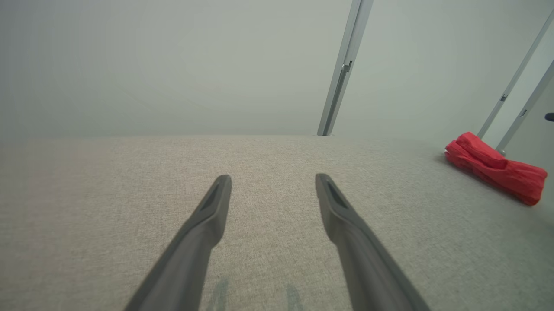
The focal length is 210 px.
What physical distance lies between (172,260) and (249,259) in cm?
11.0

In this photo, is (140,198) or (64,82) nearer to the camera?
(140,198)

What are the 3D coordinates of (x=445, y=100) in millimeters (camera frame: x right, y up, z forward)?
(730, 217, 906)

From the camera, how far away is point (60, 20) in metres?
0.42

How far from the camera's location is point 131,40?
48.2 cm

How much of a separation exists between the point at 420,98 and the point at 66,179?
1061 millimetres

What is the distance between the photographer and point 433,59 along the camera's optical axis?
0.79m

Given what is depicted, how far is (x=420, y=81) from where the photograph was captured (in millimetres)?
819

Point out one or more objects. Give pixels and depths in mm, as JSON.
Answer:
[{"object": "garment", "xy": [493, 168], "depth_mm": 335}]

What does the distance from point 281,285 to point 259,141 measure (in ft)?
0.78

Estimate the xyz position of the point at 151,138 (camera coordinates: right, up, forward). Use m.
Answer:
(-0.184, 0.017, 0.316)

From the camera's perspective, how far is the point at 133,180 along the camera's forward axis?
8.57 inches

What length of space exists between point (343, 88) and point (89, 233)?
29.48 inches

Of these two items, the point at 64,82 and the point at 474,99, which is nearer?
the point at 64,82

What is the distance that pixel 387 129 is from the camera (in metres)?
0.90

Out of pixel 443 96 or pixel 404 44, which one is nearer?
pixel 404 44

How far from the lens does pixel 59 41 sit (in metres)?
0.44

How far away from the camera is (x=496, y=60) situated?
2.874 feet
